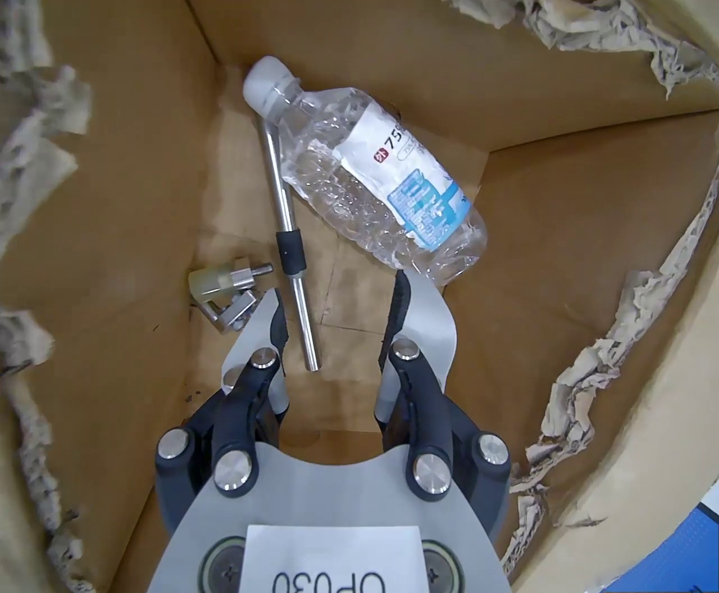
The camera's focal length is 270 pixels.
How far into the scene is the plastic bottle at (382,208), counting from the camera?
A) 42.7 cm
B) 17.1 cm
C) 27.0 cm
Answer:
B)
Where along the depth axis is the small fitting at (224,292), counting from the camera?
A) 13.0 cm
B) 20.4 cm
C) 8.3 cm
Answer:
B)
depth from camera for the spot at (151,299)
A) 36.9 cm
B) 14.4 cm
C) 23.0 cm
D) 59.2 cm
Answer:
B)
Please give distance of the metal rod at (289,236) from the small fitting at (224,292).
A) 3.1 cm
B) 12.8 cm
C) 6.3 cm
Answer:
C)
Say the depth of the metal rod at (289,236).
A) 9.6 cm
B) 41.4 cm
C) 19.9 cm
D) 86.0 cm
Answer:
C)
